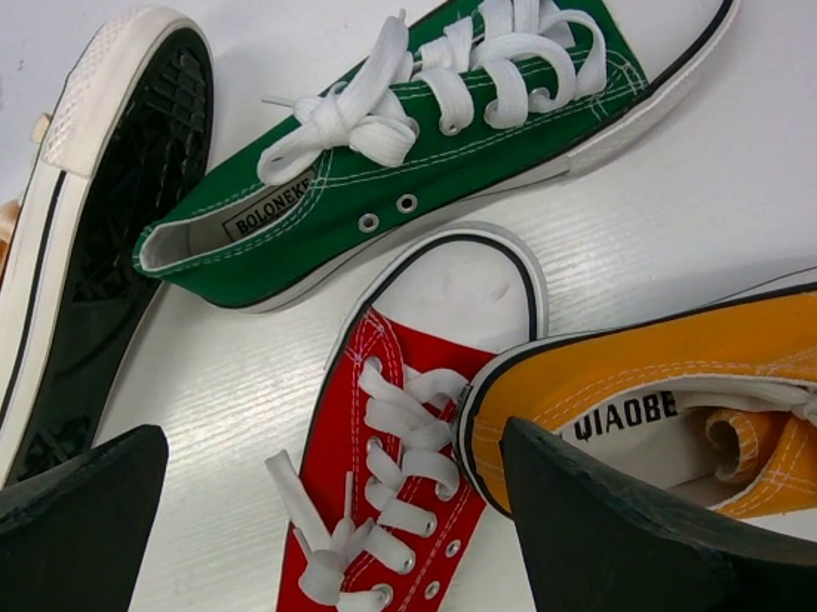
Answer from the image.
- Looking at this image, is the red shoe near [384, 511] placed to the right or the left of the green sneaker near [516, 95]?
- Left
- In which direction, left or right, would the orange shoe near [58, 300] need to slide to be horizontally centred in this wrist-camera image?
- Right
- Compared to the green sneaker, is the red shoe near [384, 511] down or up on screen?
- Down
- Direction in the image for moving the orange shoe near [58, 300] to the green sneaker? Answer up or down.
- Up
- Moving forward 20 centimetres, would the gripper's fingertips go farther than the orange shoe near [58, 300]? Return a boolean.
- True
